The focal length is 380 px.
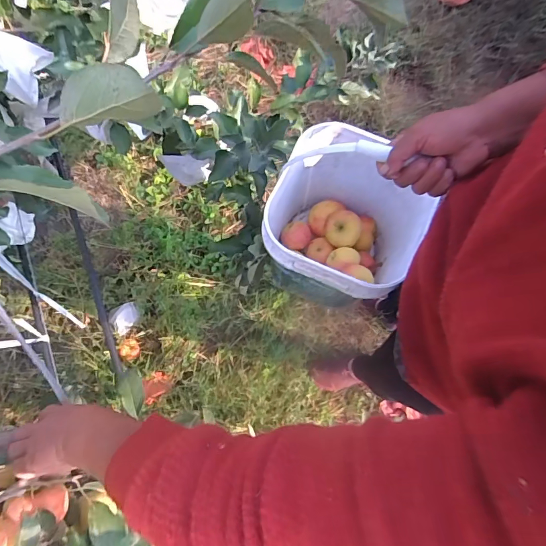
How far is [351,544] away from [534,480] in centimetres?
9.3

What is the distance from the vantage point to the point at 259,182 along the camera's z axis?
0.682 metres

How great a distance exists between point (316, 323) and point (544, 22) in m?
1.353

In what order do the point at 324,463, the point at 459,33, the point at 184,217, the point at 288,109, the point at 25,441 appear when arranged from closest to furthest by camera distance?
1. the point at 324,463
2. the point at 25,441
3. the point at 288,109
4. the point at 184,217
5. the point at 459,33

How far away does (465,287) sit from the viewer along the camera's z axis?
0.999ft

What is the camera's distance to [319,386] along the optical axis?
1212 mm

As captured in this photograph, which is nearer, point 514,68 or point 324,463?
point 324,463

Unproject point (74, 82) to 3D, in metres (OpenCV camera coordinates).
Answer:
(-0.133, -0.128, 0.257)

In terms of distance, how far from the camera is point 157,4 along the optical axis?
2.587 feet

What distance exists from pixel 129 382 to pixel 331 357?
754 millimetres

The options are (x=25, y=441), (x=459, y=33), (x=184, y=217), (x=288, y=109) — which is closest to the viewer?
(x=25, y=441)

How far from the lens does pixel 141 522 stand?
0.287 m

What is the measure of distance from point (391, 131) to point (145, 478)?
144.9 centimetres

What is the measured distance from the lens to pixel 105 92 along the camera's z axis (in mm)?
259

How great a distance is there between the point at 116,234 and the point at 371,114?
3.319 feet

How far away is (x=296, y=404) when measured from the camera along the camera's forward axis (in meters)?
1.172

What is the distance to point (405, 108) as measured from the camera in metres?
1.412

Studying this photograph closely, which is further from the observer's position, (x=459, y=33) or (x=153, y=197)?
(x=459, y=33)

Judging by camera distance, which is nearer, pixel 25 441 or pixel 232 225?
pixel 25 441

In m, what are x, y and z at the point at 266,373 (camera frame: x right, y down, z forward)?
(-0.020, 0.313, 1.189)

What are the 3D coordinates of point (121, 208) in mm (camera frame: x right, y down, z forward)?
(-525, -223, 1332)

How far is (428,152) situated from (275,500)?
0.362m

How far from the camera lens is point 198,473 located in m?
0.274
